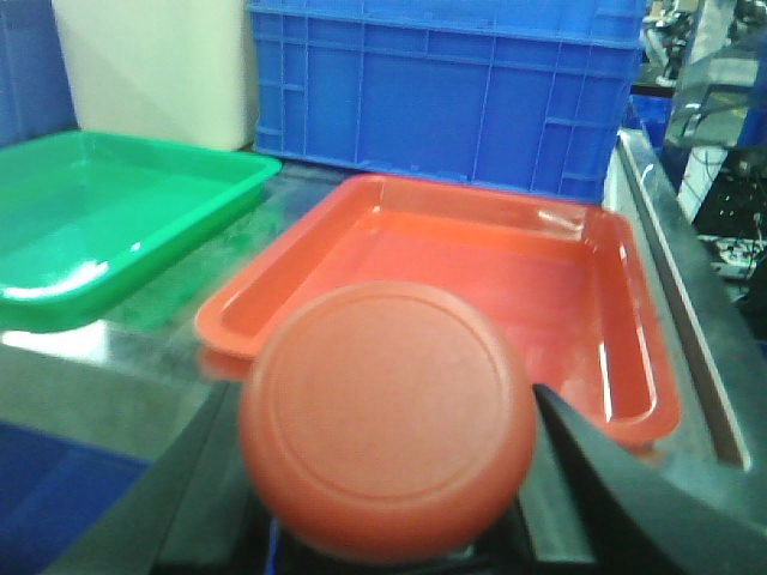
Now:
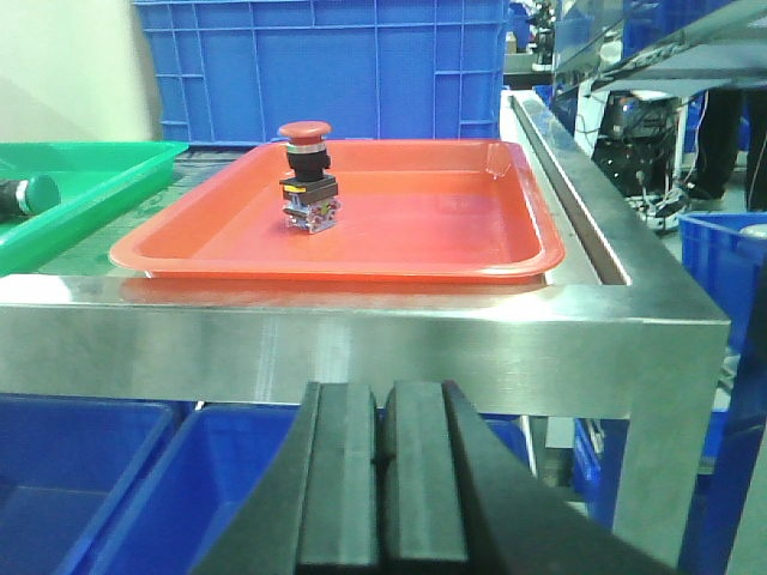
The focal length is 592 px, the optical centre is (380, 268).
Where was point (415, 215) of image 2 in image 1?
[505, 292]
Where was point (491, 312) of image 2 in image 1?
hidden
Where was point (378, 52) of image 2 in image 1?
[488, 90]
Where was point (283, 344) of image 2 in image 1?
hidden
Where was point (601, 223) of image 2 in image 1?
[716, 357]
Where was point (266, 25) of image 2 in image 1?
[377, 48]
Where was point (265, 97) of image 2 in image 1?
[363, 119]
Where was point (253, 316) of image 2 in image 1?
hidden
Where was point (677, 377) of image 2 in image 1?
out of view
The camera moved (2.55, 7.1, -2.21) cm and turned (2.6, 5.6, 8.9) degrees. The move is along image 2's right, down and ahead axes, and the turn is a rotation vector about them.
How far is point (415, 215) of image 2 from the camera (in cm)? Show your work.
Same point in image 1: (505, 292)
Lens distortion: small
Corrected for the turn = (505, 292) rotated by (-2.6, -5.6, -8.9) degrees = (450, 303)
Disparity in y = 303 - 215 = 88 px
Pixels from centre = 303 - 268 = 35 px
Depth = (focal length · move down - pixels from centre · move ahead) / disparity = (592 · 7.1 - 35 · (-2.21)) / 88 = (4203.2 - (-77.35)) / 88 = 4280.55 / 88 = 48.6 cm
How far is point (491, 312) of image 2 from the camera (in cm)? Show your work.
Same point in image 1: hidden, so can't triangulate
Estimated depth ≈ 28.4 cm
